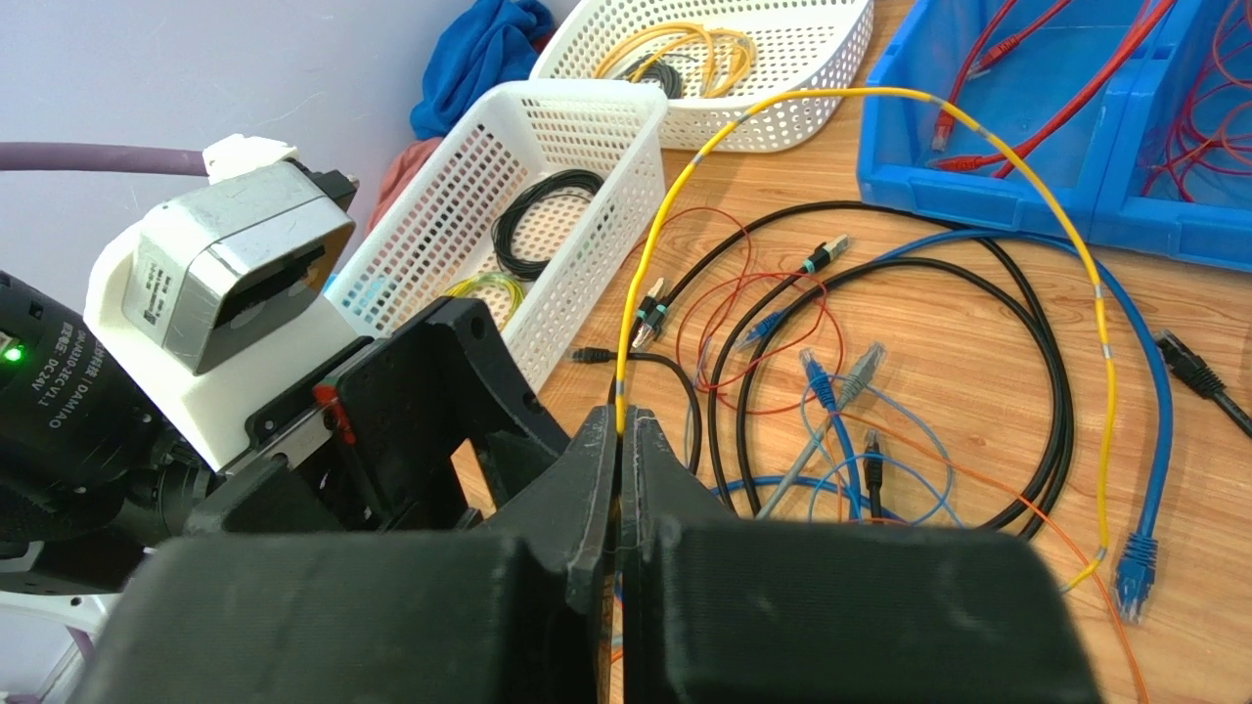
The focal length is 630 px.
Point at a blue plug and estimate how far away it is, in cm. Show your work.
Position in the image: (1134, 565)
Endpoints: (1127, 621), (1142, 534)
Apparent size = sqrt((1142 - 1127)^2 + (621 - 534)^2) = 88 px
True size: about 4.4 cm
Depth = focal length * true size / apparent size = 630 * 4.4 / 88 = 31.5 cm
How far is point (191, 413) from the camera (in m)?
0.157
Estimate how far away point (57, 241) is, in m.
0.609
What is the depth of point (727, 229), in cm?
57.5
